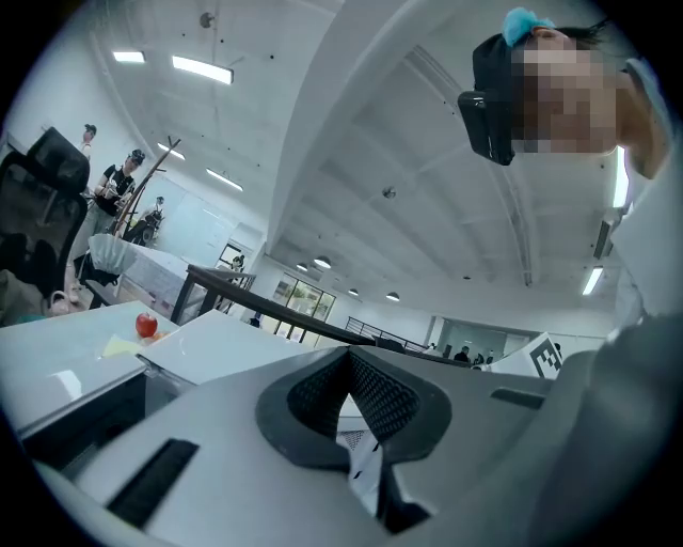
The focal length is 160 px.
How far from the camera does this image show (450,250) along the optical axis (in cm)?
354.8

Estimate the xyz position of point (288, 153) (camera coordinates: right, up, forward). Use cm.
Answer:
(-46.5, 103.2, 119.7)

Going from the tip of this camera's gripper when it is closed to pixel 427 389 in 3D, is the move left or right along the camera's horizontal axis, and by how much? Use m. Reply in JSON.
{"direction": "right", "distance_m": 0.027}

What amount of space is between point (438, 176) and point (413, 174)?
15.89 inches

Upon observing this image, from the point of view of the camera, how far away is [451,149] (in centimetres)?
165.2

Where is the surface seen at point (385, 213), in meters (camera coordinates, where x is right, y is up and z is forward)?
(0.969, 1.270, 3.372)

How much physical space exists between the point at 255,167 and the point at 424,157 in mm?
3634

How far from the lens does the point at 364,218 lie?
3.758m

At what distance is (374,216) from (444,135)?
2.204 meters

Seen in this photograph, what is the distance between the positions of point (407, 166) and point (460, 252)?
256.2 cm

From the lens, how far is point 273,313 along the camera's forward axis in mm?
842

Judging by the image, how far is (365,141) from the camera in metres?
2.091

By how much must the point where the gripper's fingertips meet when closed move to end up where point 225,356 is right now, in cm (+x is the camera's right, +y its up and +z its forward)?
(-16.8, -6.5, 7.0)

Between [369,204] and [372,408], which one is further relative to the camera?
[369,204]

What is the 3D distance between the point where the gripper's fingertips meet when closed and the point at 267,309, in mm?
845

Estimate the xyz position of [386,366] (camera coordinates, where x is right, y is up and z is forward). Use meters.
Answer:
(0.023, -0.050, 0.075)

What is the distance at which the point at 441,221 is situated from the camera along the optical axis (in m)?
2.965

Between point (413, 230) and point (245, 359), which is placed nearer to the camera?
point (245, 359)

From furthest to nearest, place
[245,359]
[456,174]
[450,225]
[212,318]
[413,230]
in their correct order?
[413,230] > [450,225] > [456,174] > [212,318] > [245,359]

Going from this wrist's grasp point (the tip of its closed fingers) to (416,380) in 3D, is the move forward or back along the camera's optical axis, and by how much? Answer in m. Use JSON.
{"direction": "back", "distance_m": 0.051}

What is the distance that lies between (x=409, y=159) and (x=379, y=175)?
0.621m

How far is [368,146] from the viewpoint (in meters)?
2.159

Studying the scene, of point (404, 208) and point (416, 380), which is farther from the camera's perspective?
point (404, 208)

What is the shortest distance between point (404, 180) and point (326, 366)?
3.109 m

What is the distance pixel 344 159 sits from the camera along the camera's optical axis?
253.9 cm

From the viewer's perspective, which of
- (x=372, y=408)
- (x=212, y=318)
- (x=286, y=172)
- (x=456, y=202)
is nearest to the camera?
(x=372, y=408)

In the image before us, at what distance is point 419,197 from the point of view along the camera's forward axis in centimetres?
267.4
